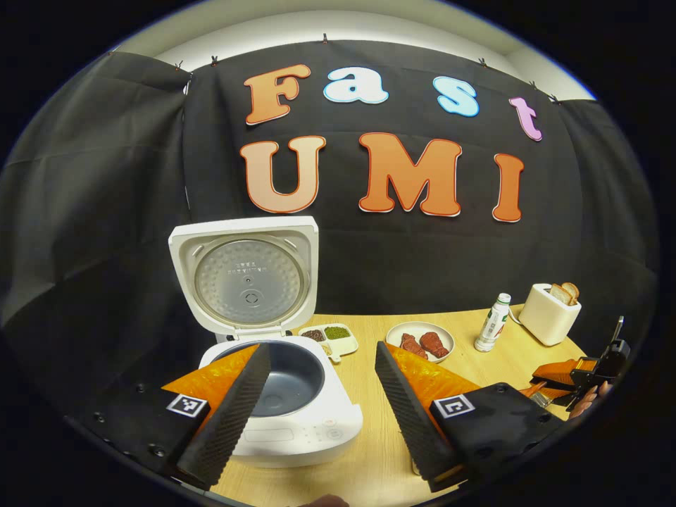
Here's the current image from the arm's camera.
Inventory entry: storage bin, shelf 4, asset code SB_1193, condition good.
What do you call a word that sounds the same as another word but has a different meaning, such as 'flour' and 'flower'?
Such a word is called a homophone.
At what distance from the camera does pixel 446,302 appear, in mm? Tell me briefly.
Maybe 776 millimetres.
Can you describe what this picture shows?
A wide-angle view past two gripper jaws shows a wooden table with an open rice cooker, a plate of meat, a bottle and a toaster, in front of a black curtain with colourful letters on it.
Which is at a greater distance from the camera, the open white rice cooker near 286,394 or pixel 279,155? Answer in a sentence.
That's pixel 279,155.
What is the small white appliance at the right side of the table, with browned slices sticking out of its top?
A toaster
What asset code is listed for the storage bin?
The asset code listed for the storage bin is SB_1193.
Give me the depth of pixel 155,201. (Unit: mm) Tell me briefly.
Looks like 629 millimetres.
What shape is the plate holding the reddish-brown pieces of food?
Round
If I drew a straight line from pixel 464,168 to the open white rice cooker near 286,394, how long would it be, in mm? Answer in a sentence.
The distance is about 890 millimetres.
